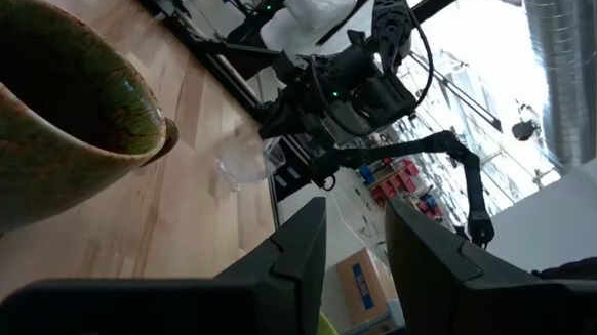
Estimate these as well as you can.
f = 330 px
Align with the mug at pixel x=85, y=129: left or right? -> Left
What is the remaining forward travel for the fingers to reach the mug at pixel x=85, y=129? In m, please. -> About 0.118 m
